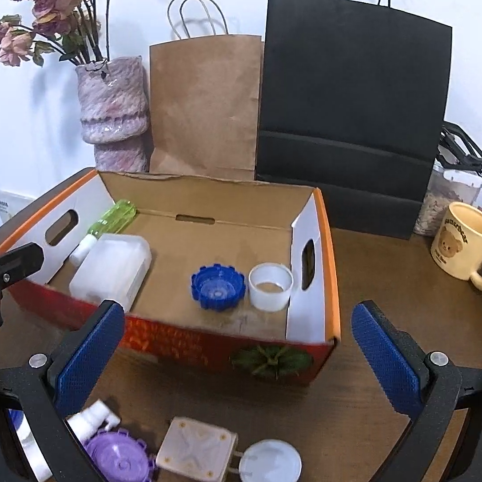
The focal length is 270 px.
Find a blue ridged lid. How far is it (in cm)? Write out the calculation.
Pixel: (218, 287)
Endpoints: (190, 288), (246, 288)
Span in pixels = 246 − 190 = 56 px
Actual span ≈ 5.2 cm
Depth = focal length × actual span ÷ span in pixels = 270 × 5.2 ÷ 56 = 25.1 cm
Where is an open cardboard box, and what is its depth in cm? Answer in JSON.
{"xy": [324, 249], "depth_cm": 23.3}
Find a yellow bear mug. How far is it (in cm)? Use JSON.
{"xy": [464, 247], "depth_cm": 26.2}
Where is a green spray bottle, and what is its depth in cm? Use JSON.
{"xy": [112, 219], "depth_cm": 33.2}
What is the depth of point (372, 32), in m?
0.245
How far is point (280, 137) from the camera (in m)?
0.346
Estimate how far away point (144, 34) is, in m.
0.404
